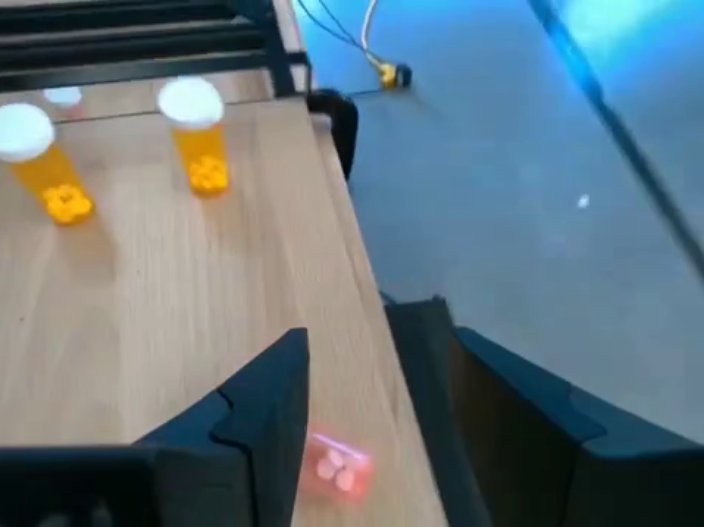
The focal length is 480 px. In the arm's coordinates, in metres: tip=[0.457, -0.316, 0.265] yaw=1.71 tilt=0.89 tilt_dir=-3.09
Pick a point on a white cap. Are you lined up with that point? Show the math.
White cap: at (15, 129)
Spot straight below the gripper: (334, 436)
Offset right in the picture ~ -0.139 m
Offset up in the picture ~ 0.104 m
Picture right, in the arm's axes = (cos(yaw), sin(yaw)) = (cos(1.71), sin(1.71)) = (-0.139, 0.990)
Picture up, in the arm's axes = (-sin(yaw), cos(yaw)) = (-0.990, -0.139)
Move = offset right * picture right + offset up * picture up = -0.139 * (-0.139, 0.990) + 0.104 * (-0.990, -0.139) = (-0.084, -0.152) m
Goal = tip + move = (0.457, -0.316) + (-0.084, -0.152) = (0.373, -0.468) m
Distance to move = sqrt((-0.084)**2 + (-0.152)**2) = 0.174 m
Lined up (within 0.02 m)? 0.174 >= 0.02, so no
